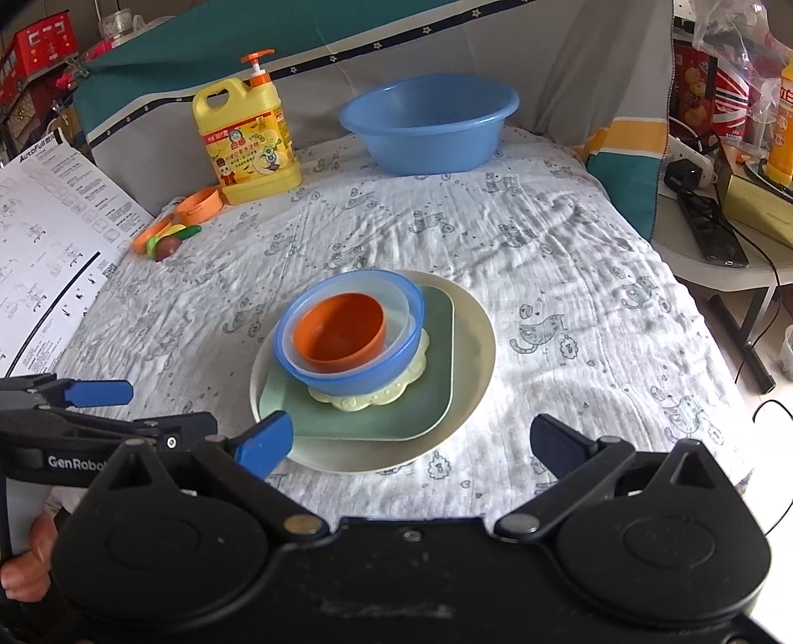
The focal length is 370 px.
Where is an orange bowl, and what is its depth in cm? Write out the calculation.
Pixel: (337, 337)
Edges: (293, 348), (385, 318)
Size in pixels = √((385 - 293)² + (348 - 318)²) = 97 px
Physical size ≈ 6.6 cm
Distance from the camera = focal length · physical size / size in pixels = 370 · 6.6 / 97 = 25.2 cm
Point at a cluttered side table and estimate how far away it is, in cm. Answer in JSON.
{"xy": [692, 266], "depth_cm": 38.4}
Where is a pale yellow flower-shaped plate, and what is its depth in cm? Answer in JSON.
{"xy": [367, 397], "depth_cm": 24.0}
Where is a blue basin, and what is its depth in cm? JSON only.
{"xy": [426, 129], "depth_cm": 40.6}
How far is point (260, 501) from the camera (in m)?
0.060
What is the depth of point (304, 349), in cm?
24.3
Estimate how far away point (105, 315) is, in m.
0.431
